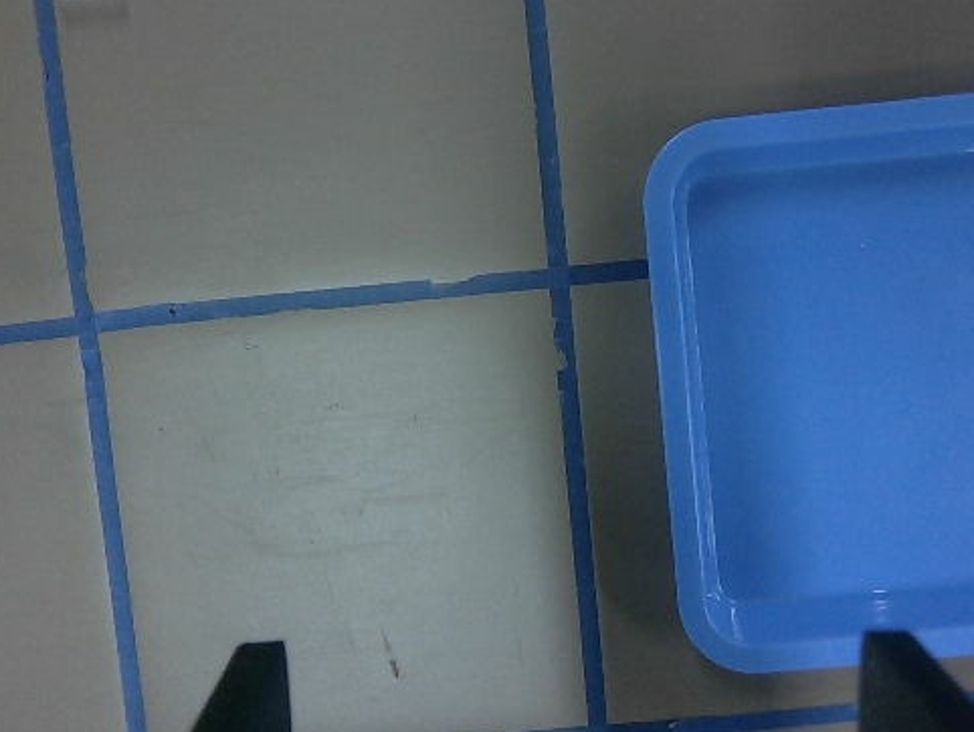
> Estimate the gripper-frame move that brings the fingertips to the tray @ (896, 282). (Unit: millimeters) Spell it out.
One hundred eighty-five millimetres right; forty-two millimetres up; three hundred thirteen millimetres forward
